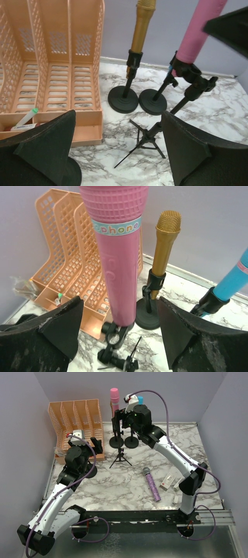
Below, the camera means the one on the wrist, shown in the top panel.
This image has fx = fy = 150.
<question>Is the tripod at pixel x=149, y=139 at a distance of less than 0.1 meters from the tips of the gripper fingers? Reply YES or NO.</question>
<answer>NO.</answer>
